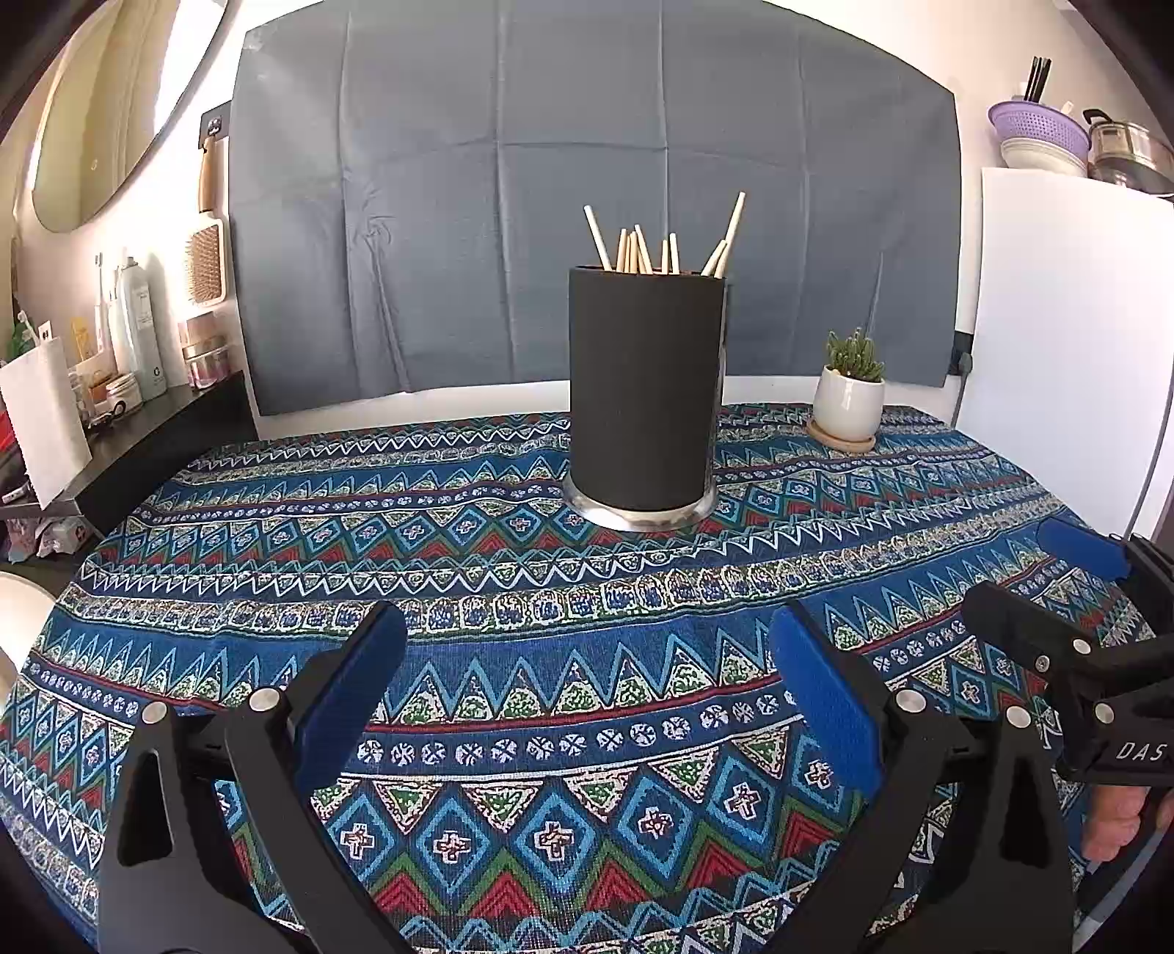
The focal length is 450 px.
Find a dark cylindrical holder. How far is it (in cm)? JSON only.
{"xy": [646, 336], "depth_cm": 24.5}
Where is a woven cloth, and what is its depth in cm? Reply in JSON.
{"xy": [585, 759], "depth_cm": 15.5}
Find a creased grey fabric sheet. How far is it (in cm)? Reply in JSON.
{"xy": [417, 157], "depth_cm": 41.2}
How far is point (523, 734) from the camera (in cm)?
16.5
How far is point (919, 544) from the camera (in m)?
0.27
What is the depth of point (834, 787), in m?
0.13
